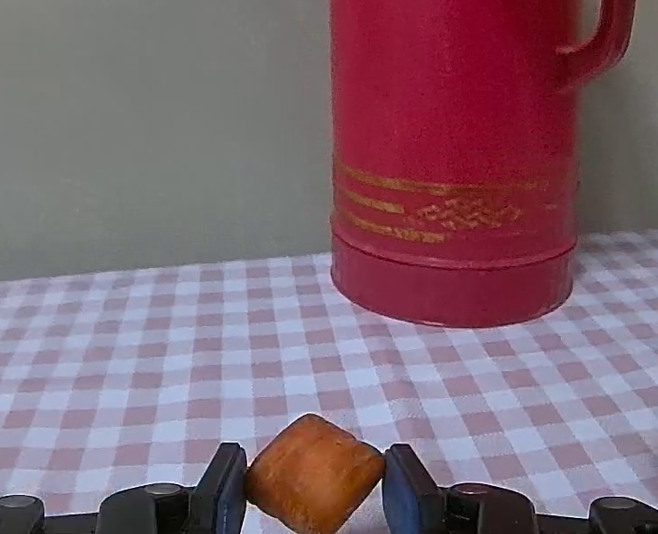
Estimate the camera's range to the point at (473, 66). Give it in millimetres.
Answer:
310 mm.
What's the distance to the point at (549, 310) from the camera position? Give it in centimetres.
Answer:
37.2 cm.
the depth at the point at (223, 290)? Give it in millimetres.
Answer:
408 mm.
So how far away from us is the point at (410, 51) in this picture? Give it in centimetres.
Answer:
31.6 cm.
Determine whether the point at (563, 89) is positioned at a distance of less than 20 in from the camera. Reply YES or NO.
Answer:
YES.
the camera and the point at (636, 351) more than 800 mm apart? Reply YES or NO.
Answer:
NO.
